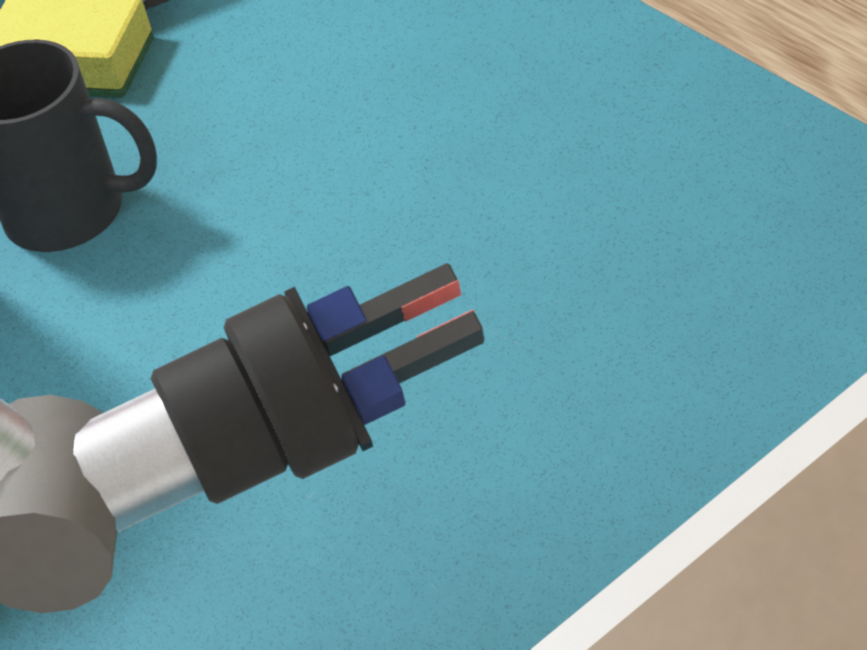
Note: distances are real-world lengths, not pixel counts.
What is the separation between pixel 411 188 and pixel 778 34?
1.224m

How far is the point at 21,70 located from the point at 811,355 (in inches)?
19.51

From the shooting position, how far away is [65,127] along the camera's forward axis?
203.4 cm

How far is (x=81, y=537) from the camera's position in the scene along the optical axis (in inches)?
65.95

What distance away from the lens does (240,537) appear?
74.63 inches

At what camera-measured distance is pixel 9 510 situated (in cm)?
166.8

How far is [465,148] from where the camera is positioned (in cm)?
208.2

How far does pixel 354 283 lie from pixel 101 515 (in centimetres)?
36.8

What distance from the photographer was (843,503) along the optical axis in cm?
172.7

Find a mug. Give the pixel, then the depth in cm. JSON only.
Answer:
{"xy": [59, 150], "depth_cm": 203.9}

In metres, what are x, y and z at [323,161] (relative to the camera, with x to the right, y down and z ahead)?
(-0.064, -0.095, 2.098)

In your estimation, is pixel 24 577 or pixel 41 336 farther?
pixel 41 336

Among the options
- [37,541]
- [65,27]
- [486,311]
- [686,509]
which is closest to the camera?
[37,541]

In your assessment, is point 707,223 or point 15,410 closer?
point 15,410

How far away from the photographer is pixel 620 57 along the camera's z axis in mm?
2114

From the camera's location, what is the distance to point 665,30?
6.968 ft

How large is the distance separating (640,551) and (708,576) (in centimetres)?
16.0

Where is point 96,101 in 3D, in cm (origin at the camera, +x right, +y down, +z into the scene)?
(-18.9, -12.6, 203.7)
